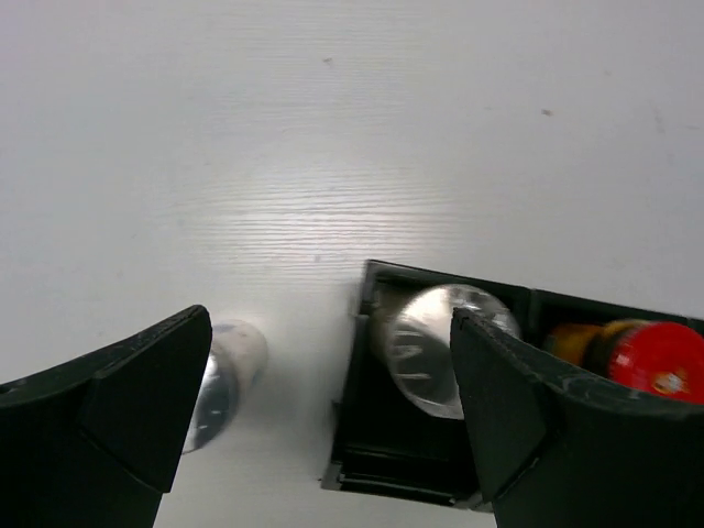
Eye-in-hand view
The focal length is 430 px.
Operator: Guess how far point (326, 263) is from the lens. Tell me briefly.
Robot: Estimated at 0.376 metres.
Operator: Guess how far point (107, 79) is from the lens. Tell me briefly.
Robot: Estimated at 0.372 metres.
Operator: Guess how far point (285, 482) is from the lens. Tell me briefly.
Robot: Estimated at 0.363 metres.
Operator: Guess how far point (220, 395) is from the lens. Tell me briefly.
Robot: Estimated at 0.219 metres.
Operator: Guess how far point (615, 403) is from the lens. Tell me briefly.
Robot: Estimated at 0.067 metres.
